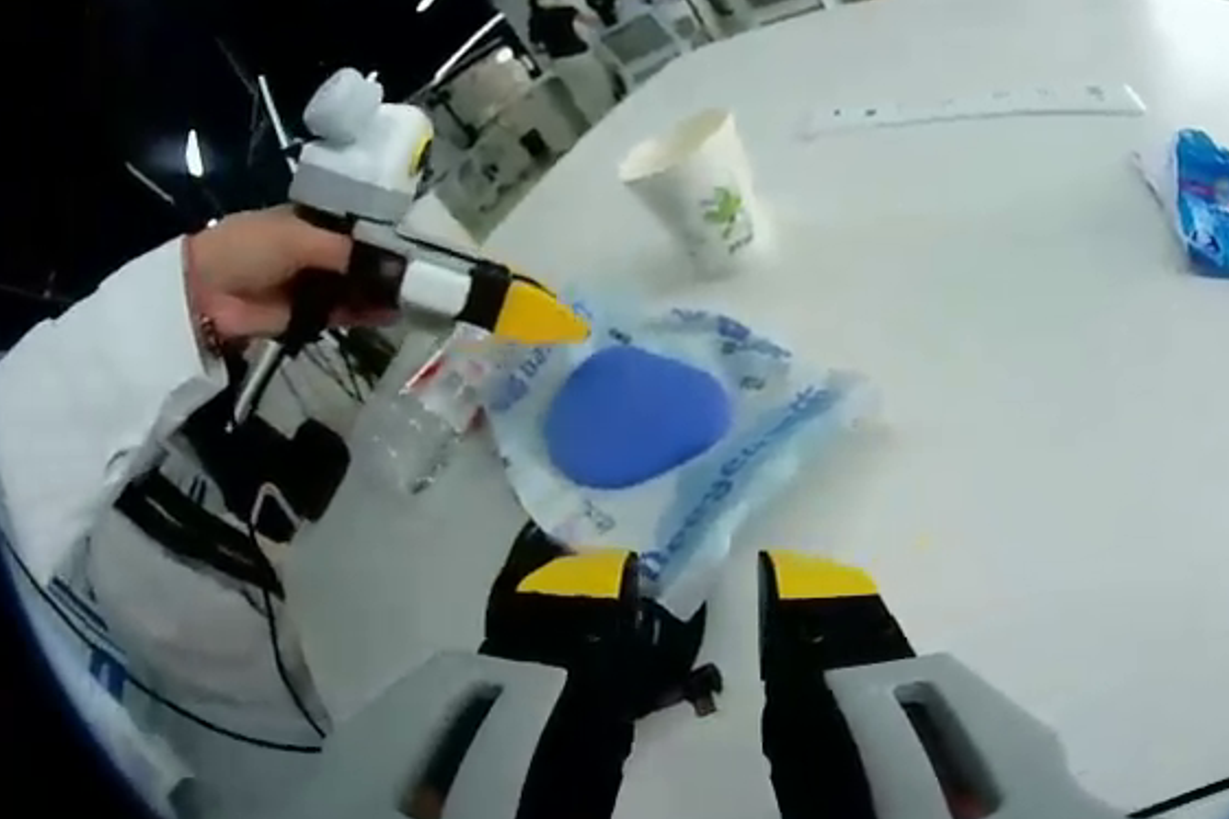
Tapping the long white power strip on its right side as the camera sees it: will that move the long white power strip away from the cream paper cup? no
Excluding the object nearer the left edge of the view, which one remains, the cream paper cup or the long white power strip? the long white power strip
